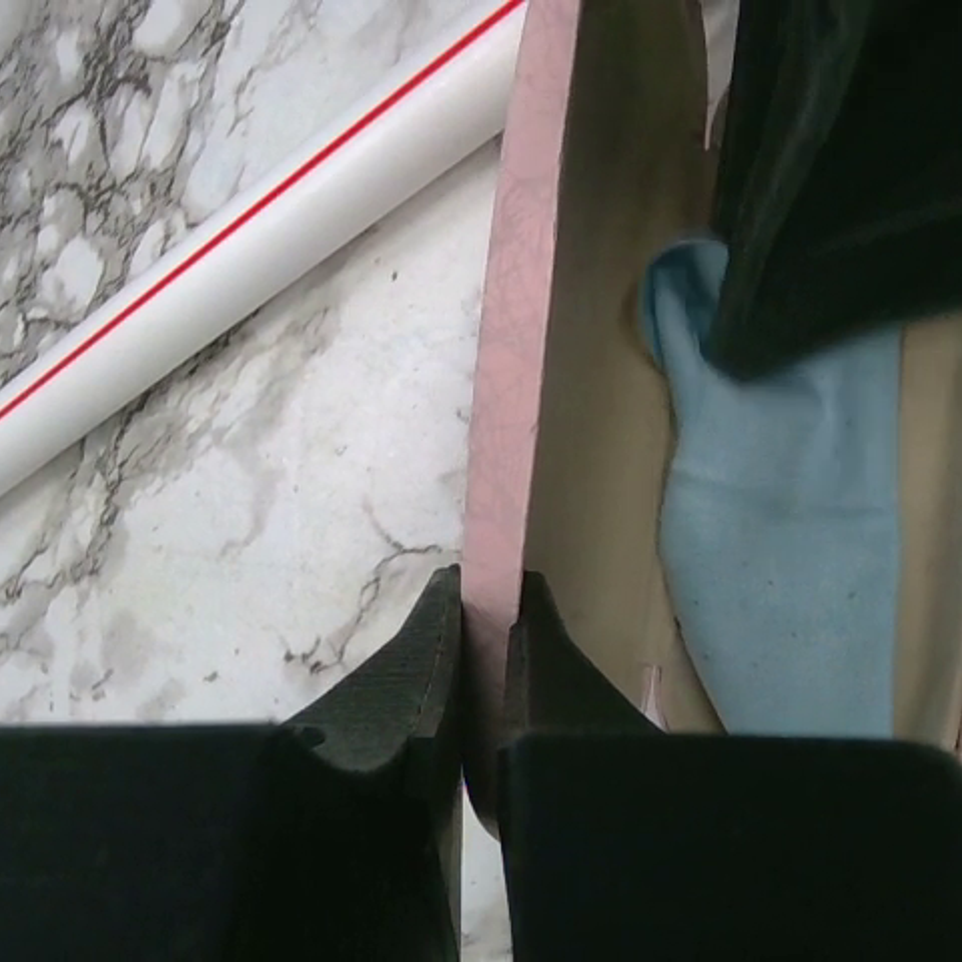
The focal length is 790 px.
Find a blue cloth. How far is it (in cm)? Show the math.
Location: (780, 496)
Endpoints: (666, 489), (896, 489)
Size in pixels = 896 - 666 = 230 px
Real size ≈ 4.5 cm
Depth = focal length · real size / size in pixels = 790 · 4.5 / 230 = 15.5 cm
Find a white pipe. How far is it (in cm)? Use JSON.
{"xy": [437, 105], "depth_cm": 17.3}
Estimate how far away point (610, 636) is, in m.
0.159
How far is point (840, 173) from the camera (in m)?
0.104
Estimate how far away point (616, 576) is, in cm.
15.9
